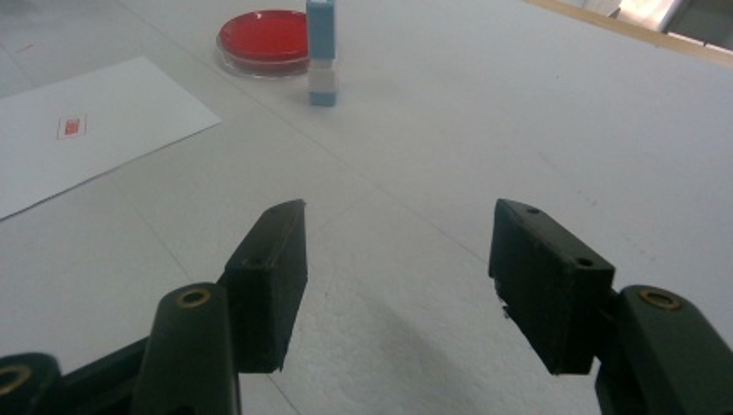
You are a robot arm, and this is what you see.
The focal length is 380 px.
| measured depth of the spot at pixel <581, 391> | 13 centimeters. |
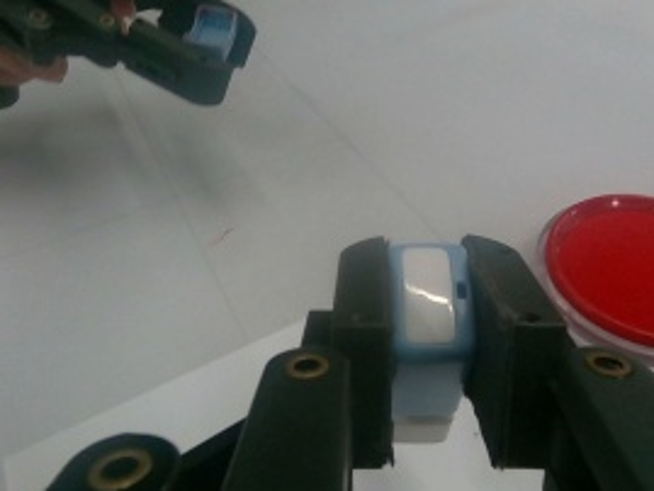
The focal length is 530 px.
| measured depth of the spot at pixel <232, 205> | 26 centimeters. |
